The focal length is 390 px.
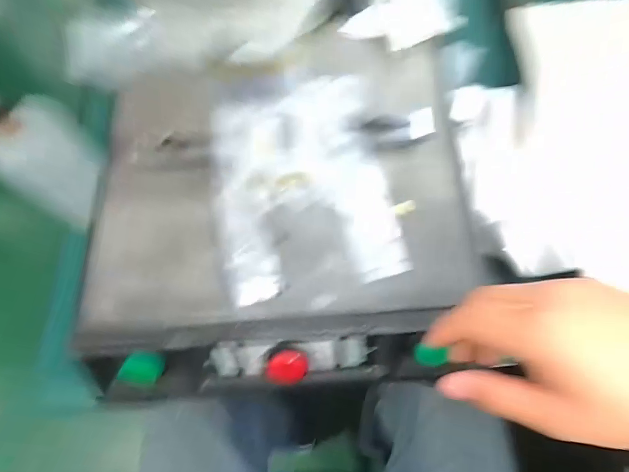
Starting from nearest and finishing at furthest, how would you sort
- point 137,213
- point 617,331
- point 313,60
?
1. point 617,331
2. point 137,213
3. point 313,60

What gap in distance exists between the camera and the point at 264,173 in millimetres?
378

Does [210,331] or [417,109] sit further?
[417,109]

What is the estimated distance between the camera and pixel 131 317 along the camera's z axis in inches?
13.85

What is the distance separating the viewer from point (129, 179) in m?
0.399

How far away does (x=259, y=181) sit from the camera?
0.377 metres

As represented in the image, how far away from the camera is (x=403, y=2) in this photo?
1.536 ft

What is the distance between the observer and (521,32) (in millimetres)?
444

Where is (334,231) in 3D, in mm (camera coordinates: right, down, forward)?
(20, -4, 370)

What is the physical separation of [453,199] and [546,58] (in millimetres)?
208

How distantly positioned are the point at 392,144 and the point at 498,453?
38.1 cm

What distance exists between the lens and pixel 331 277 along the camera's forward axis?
1.158 ft

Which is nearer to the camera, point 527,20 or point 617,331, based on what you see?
point 617,331

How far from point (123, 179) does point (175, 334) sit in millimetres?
165

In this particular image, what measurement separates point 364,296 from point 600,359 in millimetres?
189

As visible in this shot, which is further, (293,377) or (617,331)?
(293,377)

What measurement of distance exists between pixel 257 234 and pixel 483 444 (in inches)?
14.62

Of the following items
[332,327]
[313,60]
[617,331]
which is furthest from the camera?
[313,60]

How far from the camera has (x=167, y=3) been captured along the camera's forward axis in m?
0.222

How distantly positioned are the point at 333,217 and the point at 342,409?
777 millimetres

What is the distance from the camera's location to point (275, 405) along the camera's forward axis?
2.059 ft

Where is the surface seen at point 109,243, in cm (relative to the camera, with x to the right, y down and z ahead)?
(-19.1, 0.8, 38.3)

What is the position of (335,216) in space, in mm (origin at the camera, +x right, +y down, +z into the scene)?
(21, -18, 373)
